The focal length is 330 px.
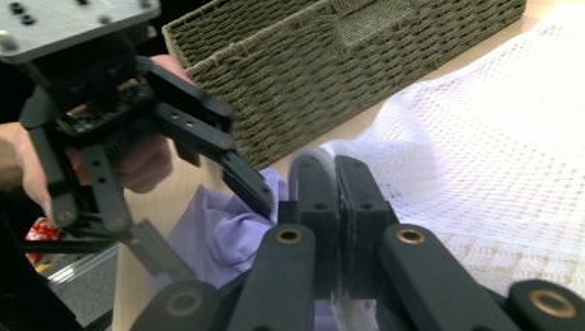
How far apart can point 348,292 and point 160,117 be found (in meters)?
0.15

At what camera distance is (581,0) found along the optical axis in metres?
0.35

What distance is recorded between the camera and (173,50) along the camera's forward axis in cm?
36.4

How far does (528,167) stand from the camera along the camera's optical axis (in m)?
0.23

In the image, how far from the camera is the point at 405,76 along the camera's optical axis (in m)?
0.35

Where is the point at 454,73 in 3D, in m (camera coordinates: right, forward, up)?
(0.167, 0.333, 0.095)

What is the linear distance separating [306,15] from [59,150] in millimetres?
216

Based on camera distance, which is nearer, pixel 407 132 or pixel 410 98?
pixel 407 132

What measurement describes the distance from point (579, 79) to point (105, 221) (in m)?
0.36

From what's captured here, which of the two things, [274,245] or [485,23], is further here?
[485,23]

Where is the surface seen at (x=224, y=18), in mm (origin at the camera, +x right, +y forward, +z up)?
(-103, 497, 223)

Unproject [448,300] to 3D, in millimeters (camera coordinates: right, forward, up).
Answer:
(25, 52, -22)

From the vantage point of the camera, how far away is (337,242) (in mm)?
85

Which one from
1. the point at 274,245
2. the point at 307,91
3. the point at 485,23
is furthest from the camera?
the point at 485,23

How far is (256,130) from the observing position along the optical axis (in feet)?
1.05

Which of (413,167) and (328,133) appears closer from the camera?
(413,167)

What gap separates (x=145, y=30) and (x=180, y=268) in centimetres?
11.4

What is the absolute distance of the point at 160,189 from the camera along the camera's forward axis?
0.39 metres

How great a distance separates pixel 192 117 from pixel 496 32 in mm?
363

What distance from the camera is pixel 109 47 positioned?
15.1cm

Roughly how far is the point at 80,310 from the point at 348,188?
1576mm

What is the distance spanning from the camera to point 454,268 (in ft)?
0.20

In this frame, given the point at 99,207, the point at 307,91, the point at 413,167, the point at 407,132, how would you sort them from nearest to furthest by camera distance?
the point at 99,207, the point at 413,167, the point at 407,132, the point at 307,91
